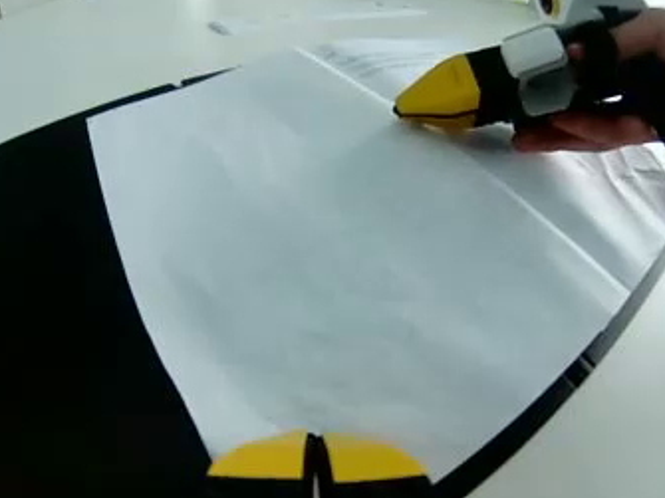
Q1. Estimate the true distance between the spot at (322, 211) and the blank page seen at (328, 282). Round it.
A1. About 4 cm apart.

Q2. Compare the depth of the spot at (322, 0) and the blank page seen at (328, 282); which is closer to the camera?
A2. The blank page seen at (328, 282) is nearer.

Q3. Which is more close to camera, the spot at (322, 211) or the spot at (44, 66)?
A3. The spot at (322, 211) is closer.

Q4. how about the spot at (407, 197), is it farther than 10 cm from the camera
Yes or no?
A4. yes

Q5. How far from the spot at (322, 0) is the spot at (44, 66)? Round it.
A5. ~37 cm

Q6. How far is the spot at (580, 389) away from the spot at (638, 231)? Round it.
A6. I get 12 cm.

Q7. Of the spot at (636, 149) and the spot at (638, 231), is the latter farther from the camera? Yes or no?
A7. no

